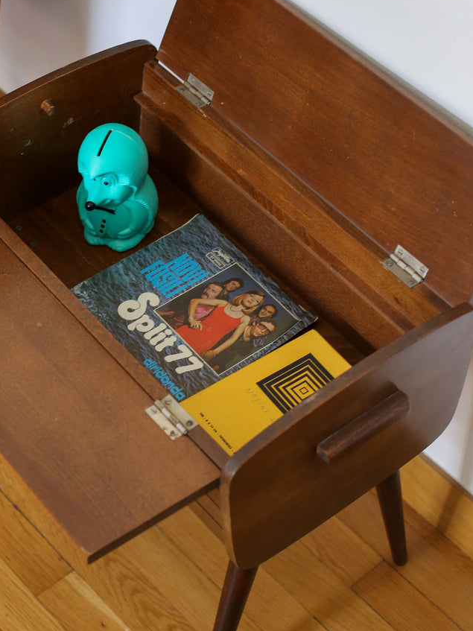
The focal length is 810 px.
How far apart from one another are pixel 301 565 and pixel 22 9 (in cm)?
114

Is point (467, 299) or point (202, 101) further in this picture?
point (202, 101)

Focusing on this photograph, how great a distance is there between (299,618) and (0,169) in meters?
0.80

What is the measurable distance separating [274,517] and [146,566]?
0.51 m

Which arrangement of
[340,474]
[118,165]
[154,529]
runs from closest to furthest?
1. [340,474]
2. [118,165]
3. [154,529]

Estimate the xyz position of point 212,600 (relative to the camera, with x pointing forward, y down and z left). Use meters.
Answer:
(1.26, 0.44, 0.04)

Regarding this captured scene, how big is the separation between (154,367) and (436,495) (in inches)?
23.7

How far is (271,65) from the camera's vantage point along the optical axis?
40.9 inches

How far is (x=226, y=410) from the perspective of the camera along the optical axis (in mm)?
951

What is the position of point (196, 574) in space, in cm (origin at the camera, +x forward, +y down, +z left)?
(128, 41, 6)

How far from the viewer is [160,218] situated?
46.5 inches

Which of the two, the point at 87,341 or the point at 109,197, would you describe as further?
the point at 109,197

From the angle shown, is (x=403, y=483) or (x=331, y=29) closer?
(x=331, y=29)

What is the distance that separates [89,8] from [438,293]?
825 mm

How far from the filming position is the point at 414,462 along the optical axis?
4.46ft

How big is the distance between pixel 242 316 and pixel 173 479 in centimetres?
32

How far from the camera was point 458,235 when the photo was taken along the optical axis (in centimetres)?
91

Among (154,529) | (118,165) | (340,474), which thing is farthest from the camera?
(154,529)

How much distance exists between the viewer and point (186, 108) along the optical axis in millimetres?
1125

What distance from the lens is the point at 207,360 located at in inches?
40.1

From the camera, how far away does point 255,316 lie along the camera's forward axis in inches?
42.1

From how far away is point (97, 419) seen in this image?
0.84 metres

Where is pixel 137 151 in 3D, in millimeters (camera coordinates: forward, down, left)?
(1056, -213, 129)
